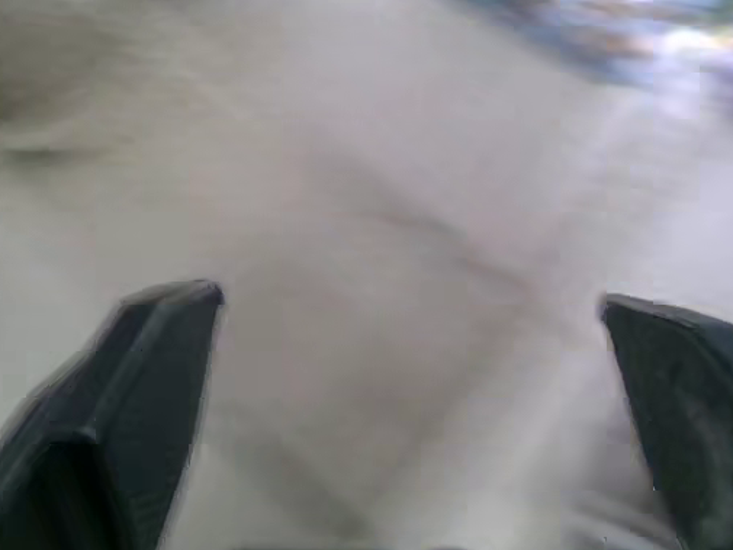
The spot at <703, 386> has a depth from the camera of 3 in.
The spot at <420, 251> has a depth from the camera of 11 in.
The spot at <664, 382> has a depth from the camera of 3 in.
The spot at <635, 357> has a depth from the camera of 4 in.
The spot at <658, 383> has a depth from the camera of 3 in.
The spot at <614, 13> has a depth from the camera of 15 in.
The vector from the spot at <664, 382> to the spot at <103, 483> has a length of 3 in.
